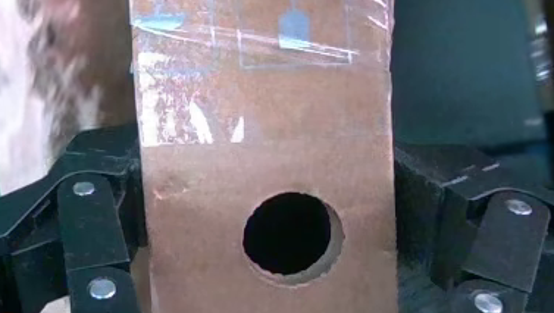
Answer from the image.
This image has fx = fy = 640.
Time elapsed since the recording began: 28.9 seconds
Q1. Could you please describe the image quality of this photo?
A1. Slightly soft and low resolution, with some glare.

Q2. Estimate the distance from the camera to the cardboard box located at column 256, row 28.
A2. 136 millimetres.

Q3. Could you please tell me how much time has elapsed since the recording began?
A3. 28.9 seconds

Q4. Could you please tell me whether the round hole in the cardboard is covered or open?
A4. The round hole is open, with a dark interior showing through it.

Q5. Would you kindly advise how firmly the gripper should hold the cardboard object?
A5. Gently, to avoid crushing it.

